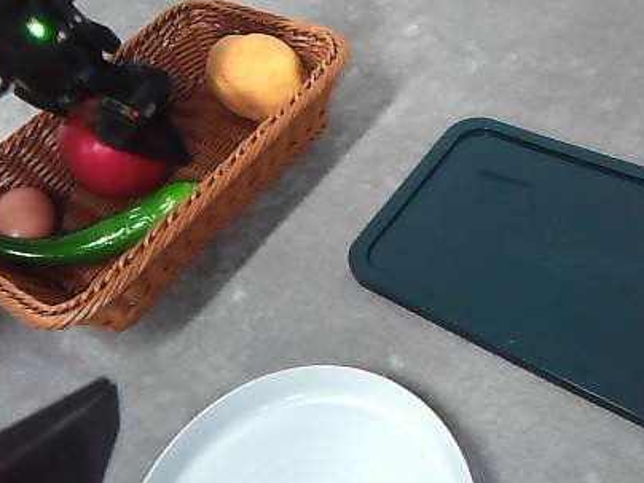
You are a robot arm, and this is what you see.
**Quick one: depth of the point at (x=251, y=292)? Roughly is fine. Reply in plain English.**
Measured from the camera, the point at (x=251, y=292) is 0.49 m away.

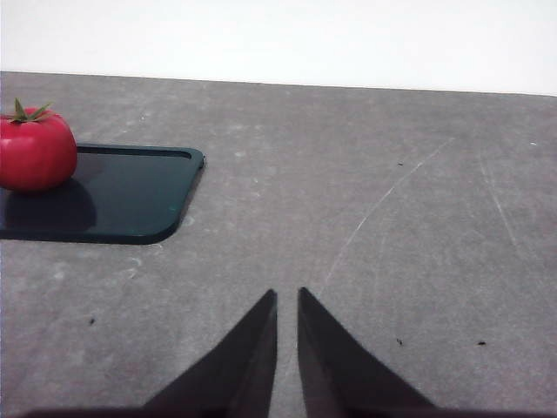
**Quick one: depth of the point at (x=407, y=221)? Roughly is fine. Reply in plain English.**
Measured from the camera, the point at (x=407, y=221) is 0.36 m away.

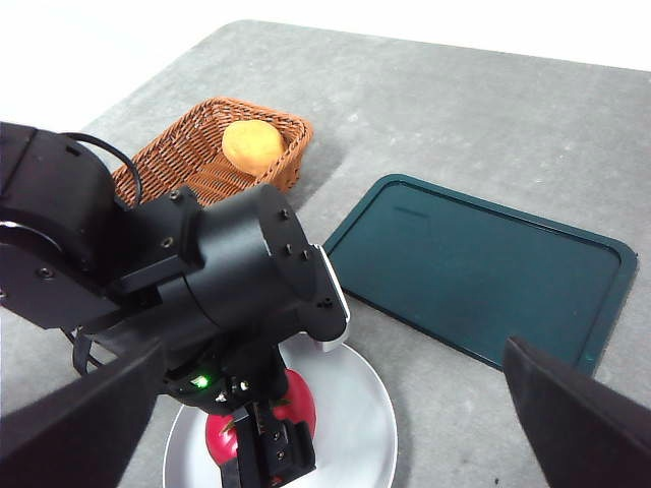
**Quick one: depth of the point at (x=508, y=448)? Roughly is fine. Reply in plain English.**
Measured from the camera, the point at (x=508, y=448) is 0.33 m away.

